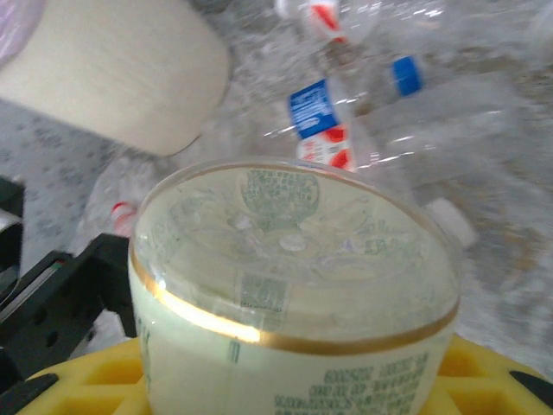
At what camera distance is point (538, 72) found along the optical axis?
0.25 m

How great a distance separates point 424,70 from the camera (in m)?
0.31

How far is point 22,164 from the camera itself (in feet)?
2.09

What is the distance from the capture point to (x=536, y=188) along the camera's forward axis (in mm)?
235

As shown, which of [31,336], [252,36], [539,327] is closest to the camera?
[31,336]

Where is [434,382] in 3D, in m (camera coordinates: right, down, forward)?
(0.027, 0.031, 0.059)

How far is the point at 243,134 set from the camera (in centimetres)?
44.6

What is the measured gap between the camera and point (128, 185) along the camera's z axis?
600 millimetres

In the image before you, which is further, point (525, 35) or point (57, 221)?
point (57, 221)

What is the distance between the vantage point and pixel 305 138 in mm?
299

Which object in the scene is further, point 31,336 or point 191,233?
point 31,336

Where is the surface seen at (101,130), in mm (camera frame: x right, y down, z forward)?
(-240, -105, 457)

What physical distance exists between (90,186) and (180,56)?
44.4 centimetres

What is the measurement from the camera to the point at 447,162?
0.909ft

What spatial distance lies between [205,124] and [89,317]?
373 mm

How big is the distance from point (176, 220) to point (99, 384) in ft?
0.11

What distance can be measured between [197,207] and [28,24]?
362mm

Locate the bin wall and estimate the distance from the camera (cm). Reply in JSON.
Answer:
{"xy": [121, 78], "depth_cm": 39.1}
